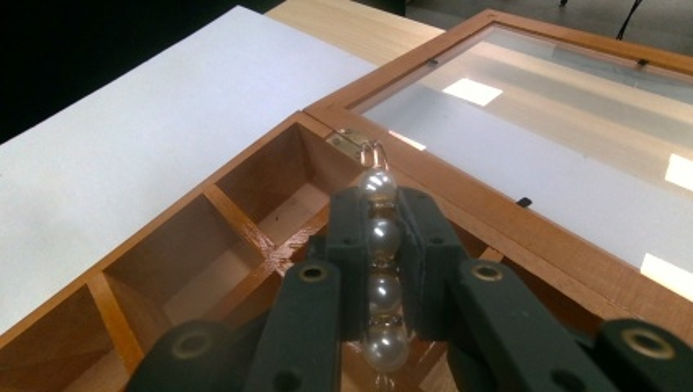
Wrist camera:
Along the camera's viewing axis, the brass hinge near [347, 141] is 7 inches out.
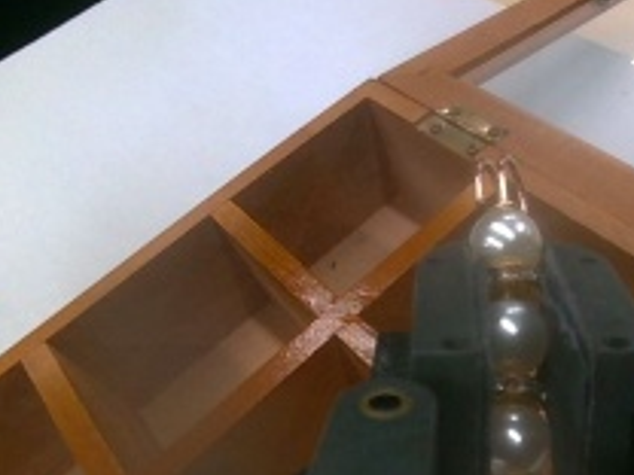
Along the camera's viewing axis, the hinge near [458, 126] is 8 inches out.
